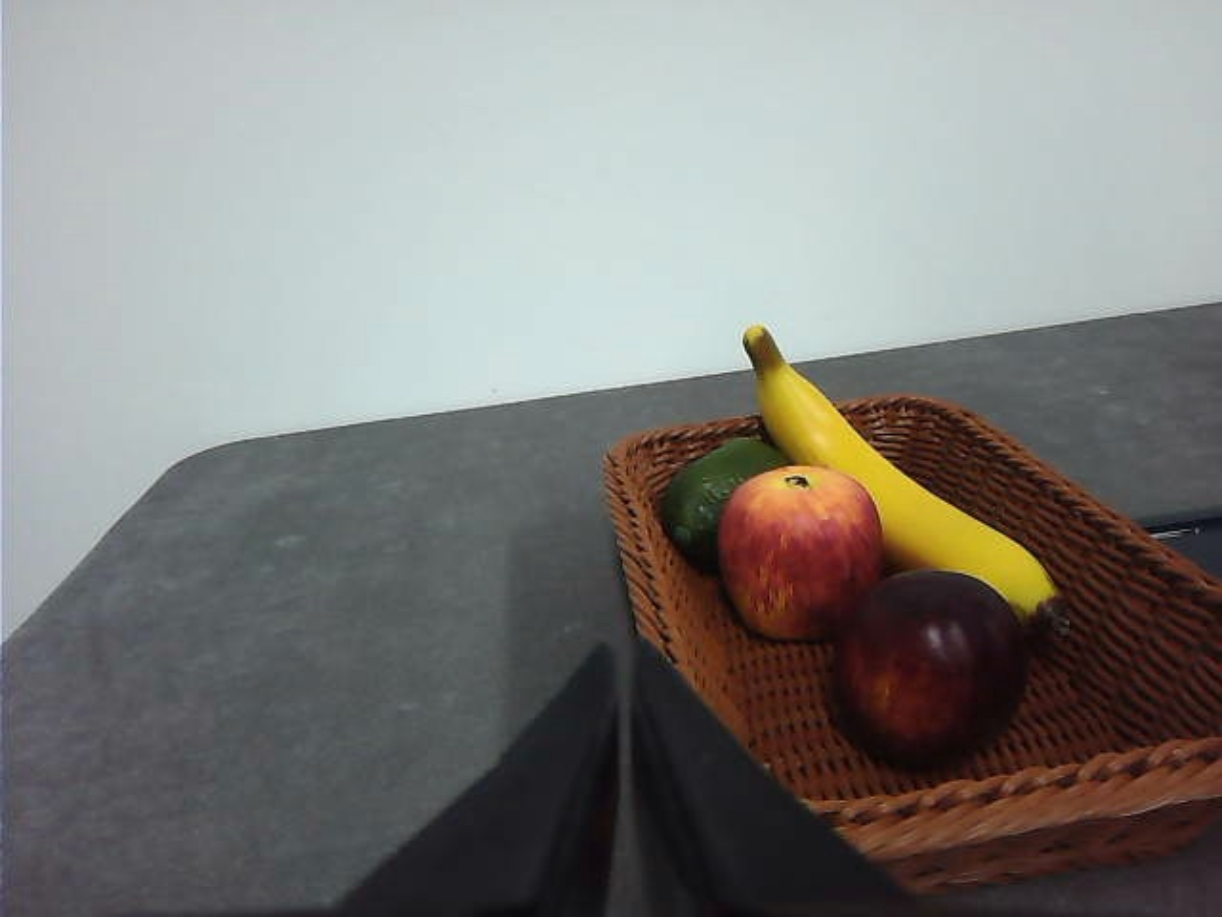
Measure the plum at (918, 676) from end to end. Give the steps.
Actual size ≈ 6.5 cm
Edge pixels: (866, 738), (992, 592)
Apparent size = sqrt((992 - 866)^2 + (738 - 592)^2) = 193 px
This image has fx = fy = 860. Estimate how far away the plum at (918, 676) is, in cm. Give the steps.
Depth = focal length * actual size / apparent size = 860 * 6.5 / 193 = 29.0 cm
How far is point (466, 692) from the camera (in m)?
0.39
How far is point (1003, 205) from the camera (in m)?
0.74
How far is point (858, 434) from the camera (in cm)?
44.1
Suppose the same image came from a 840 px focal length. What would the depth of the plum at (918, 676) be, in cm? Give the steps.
Depth = focal length * actual size / apparent size = 840 * 6.5 / 193 = 28.3 cm
